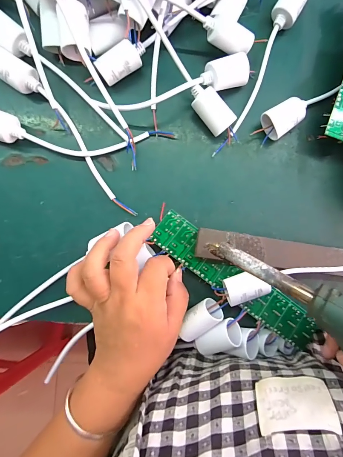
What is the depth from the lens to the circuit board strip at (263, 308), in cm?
28.7
